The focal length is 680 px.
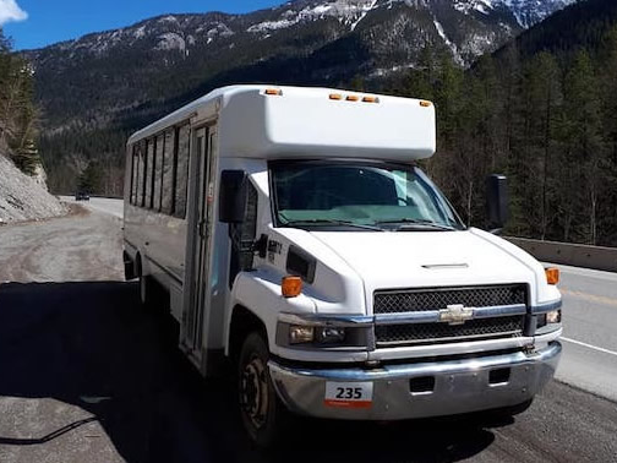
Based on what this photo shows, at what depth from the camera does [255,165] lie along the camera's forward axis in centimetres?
545

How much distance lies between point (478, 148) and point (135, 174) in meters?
50.4

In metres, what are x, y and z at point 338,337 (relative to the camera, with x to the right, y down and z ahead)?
(0.18, 0.65, 4.15)

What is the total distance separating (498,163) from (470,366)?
53.6 m

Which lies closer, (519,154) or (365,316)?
(365,316)

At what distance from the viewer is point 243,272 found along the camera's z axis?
5.14 meters

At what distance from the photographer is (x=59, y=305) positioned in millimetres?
10470

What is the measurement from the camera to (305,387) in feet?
13.6

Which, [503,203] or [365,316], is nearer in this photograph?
[365,316]

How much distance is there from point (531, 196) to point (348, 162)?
50456 mm

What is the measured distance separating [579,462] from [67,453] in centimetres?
350

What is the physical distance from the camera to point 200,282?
6.17 m

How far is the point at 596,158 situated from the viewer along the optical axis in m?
50.1

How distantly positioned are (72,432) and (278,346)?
1.94 metres

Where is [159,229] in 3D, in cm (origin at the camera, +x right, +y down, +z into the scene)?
(-178, -2, 815)

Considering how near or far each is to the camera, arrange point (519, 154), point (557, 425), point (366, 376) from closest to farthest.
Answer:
point (366, 376) < point (557, 425) < point (519, 154)

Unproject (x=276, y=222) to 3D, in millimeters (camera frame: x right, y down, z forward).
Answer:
(-242, -69, 5087)

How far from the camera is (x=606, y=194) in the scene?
4937cm

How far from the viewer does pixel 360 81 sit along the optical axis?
71.2 meters

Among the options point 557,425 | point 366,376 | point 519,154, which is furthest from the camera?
point 519,154

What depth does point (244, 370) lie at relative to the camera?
496 centimetres

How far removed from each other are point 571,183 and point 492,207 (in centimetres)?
4797

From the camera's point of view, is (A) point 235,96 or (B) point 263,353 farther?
(A) point 235,96
